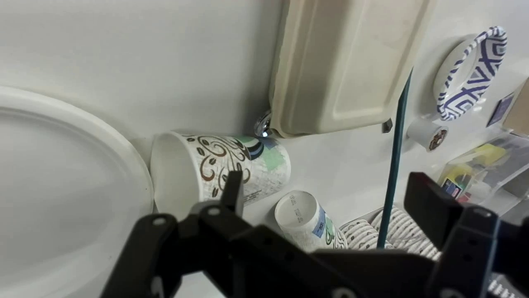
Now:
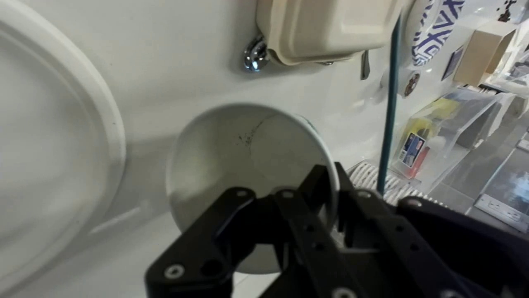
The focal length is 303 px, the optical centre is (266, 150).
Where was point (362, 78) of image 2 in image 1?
[384, 131]
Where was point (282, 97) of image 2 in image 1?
[295, 153]
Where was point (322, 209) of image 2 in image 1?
on the gripper
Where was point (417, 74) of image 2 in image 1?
[444, 130]
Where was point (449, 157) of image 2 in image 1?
[492, 205]
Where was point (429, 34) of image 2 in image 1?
[462, 88]
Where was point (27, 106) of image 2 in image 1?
[79, 171]
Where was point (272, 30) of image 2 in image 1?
[273, 113]
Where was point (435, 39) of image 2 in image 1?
[469, 93]
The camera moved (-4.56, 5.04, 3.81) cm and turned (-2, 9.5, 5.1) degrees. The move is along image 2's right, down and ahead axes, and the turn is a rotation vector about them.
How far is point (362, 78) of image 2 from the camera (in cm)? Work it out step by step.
Match in image 1: (384, 131)
Lens distortion: small
With the camera's turn undone = (384, 131) rotated by (2, -9.5, -5.1) degrees = (327, 114)
Disparity in y = 114 − 78 = 36 px
Pixels from centre = 114 − 150 = -36 px
Depth = (focal length × move down − pixels from centre × move ahead) / disparity = (303 × 5.04 − (-36) × 3.81) / 36 = (1527.12 − (-137.16)) / 36 = 1664.28 / 36 = 46.2 cm
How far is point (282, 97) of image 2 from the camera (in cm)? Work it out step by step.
Match in image 1: (295, 153)
Lens distortion: small
With the camera's turn undone = (295, 153) rotated by (2, -9.5, -5.1) degrees = (244, 142)
Disparity in y = 142 − 97 = 45 px
Pixels from centre = 142 − 150 = -8 px
Depth = (focal length × move down − pixels from centre × move ahead) / disparity = (303 × 5.04 − (-8) × 3.81) / 45 = (1527.12 − (-30.48)) / 45 = 1557.6 / 45 = 34.6 cm
